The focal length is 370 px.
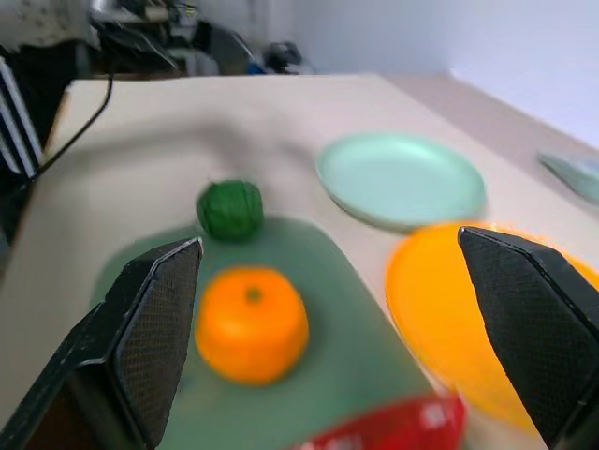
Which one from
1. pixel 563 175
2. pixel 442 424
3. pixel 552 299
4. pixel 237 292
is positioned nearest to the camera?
pixel 552 299

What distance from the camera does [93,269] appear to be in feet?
1.008

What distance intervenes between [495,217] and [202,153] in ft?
1.166

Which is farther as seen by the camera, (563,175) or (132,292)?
(563,175)

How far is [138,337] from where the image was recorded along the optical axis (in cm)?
6.3

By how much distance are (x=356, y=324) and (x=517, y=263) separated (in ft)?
0.706

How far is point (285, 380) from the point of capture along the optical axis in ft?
0.789

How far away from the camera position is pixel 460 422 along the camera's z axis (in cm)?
16.9

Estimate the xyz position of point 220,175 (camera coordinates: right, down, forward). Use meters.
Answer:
(-0.086, -0.057, 0.431)

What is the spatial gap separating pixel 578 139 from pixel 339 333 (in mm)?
561

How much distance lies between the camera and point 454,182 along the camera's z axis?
17.75 inches

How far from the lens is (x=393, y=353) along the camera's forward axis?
262mm

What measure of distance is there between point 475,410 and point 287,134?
1.341 ft

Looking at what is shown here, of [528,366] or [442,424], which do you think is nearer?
[528,366]

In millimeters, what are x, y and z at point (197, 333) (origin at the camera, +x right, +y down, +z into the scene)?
(-58, 66, 223)

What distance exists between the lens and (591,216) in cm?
42.7

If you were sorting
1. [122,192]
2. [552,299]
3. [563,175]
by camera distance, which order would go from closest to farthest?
[552,299] → [122,192] → [563,175]

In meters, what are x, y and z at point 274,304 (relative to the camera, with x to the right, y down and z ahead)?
(-0.012, 0.048, 0.221)

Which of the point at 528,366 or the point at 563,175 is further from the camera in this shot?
the point at 563,175

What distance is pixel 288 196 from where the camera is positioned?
41.1cm

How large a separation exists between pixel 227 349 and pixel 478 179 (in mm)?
369

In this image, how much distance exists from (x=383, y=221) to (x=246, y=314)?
0.672 feet

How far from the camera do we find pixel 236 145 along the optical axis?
1.615 feet
